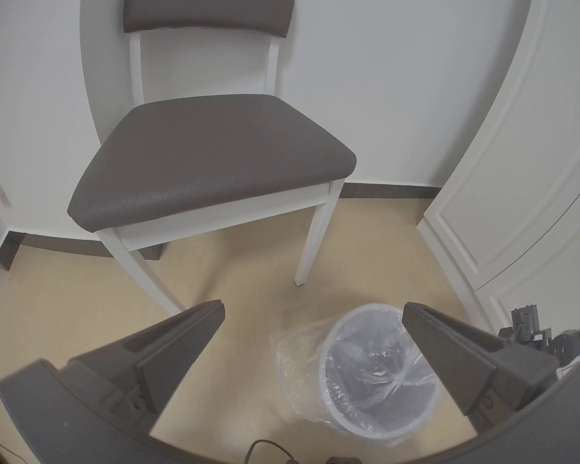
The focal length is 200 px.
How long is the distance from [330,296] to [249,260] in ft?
0.914

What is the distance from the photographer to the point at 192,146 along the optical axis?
9.13 inches

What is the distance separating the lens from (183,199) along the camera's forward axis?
18.7cm

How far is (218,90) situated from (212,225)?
45.0cm

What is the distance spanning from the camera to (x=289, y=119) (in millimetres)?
331

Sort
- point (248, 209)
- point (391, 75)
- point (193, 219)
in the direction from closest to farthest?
point (193, 219) → point (248, 209) → point (391, 75)

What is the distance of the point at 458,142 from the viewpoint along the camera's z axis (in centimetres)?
70.6

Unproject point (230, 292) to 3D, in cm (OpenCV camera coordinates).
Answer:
(-17.4, 17.7, 56.4)

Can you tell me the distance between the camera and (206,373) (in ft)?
1.371

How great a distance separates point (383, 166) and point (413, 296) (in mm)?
559

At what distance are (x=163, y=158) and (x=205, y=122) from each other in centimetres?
11.6

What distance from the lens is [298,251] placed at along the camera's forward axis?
68.8 centimetres

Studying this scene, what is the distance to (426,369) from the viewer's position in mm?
279

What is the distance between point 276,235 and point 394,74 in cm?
70.2

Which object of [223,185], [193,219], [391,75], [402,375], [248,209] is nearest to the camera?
[223,185]

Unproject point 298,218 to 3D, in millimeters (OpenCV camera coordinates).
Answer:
(32, -55, 785)

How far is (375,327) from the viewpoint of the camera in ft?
1.115

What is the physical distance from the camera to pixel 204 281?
0.572 metres

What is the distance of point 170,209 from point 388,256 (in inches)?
29.17

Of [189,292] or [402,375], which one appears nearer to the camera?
[402,375]

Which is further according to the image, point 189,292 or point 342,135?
point 342,135

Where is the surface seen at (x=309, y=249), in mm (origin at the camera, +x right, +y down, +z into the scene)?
(44, 40, 445)
